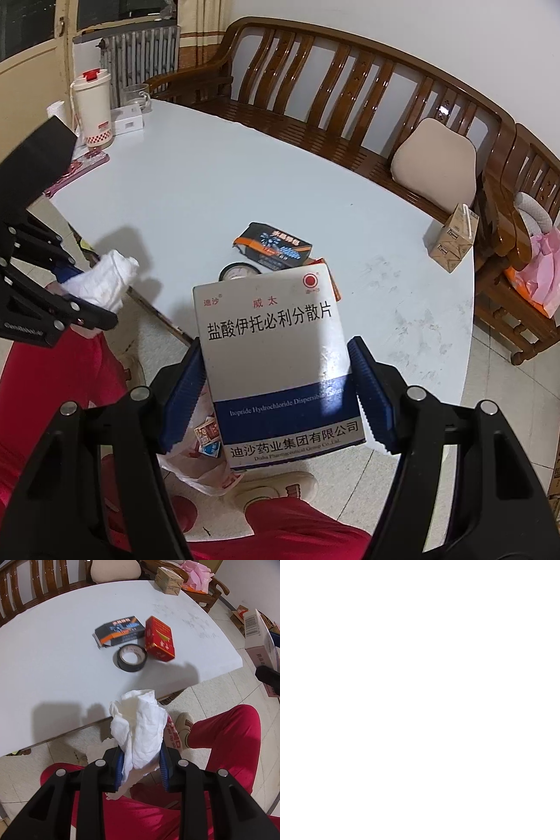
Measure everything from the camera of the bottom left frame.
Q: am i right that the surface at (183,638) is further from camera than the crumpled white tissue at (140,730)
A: Yes.
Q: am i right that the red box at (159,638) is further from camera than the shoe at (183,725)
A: No.
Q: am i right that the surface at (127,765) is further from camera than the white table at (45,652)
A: No.
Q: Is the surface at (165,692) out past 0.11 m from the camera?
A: Yes.
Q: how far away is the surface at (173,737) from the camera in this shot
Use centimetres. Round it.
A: 53 cm or so.
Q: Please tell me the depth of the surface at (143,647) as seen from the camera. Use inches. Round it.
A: The camera is 10 in from the surface at (143,647).
